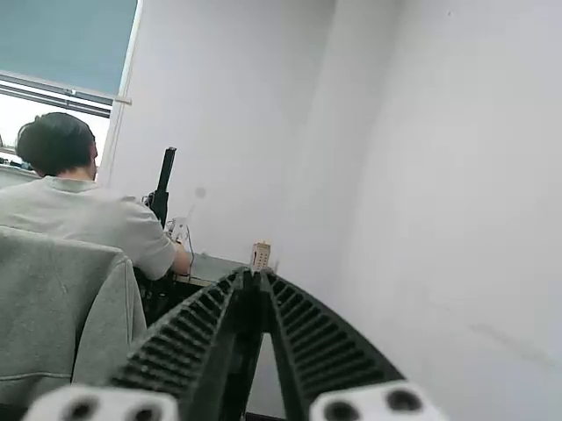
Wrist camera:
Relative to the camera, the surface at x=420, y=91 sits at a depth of 1253 millimeters.
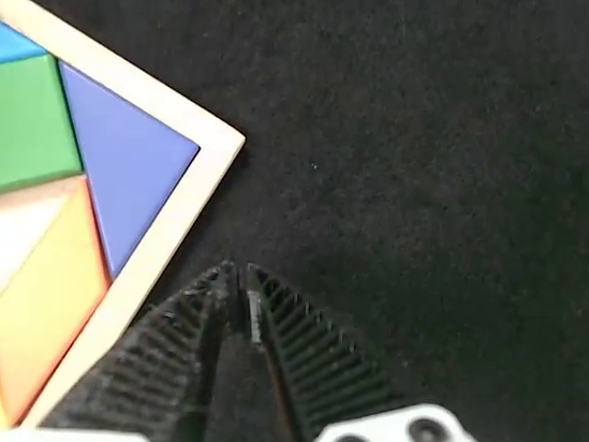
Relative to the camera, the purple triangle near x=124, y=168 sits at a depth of 149 millimeters.
